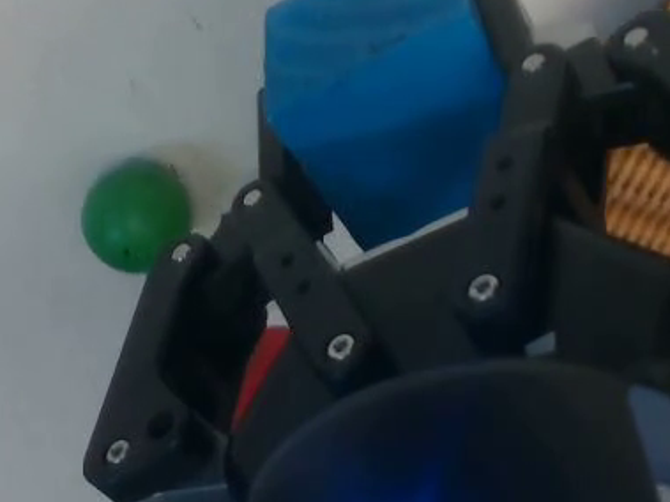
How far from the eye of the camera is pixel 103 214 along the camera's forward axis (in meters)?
0.401

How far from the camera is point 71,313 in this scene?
0.486m

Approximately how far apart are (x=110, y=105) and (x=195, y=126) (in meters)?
0.034

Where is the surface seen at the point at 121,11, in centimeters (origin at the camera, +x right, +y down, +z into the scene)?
(-7.6, -8.6, 38.0)

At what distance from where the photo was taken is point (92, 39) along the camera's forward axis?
1.271 feet

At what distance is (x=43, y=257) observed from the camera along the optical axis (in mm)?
462

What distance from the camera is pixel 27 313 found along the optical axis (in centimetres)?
48.6

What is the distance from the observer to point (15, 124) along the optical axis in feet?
1.354

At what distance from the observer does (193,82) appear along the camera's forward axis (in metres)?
0.401

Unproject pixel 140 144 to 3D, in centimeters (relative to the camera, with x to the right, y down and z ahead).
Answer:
(-7.7, -4.2, 42.1)

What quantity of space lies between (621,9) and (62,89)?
20.6cm

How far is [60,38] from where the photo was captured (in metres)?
0.386

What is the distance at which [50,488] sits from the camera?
1.904 ft

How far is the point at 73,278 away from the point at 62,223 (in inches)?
1.30

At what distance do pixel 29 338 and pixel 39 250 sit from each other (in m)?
0.059

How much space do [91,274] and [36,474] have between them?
0.158 meters

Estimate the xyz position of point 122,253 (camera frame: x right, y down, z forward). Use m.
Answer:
(-0.080, 0.001, 0.404)

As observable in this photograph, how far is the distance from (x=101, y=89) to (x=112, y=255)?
0.063 m
